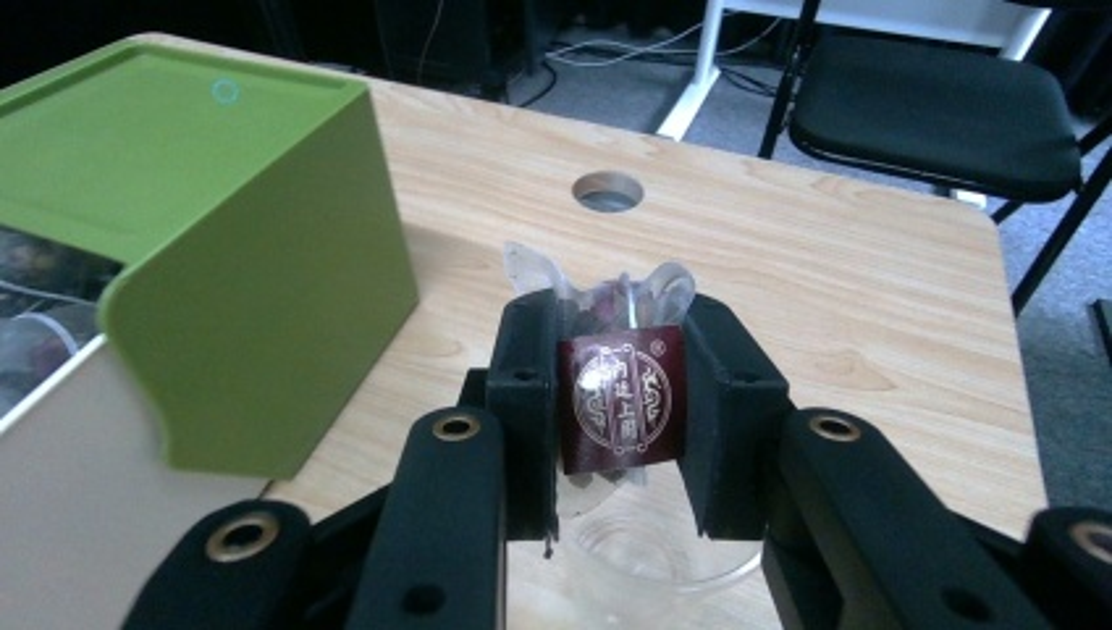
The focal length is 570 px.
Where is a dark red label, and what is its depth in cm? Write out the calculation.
Position in the image: (622, 374)
Edge pixels: (618, 332), (626, 465)
Apparent span = √((626 - 618)² + (465 - 332)²) = 133 px
Actual span ≈ 2.1 cm
Distance = focal length × actual span / apparent span = 570 × 2.1 / 133 = 9.0 cm
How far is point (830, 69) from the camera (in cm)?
91.3
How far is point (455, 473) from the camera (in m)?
0.063
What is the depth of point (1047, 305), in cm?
119.3
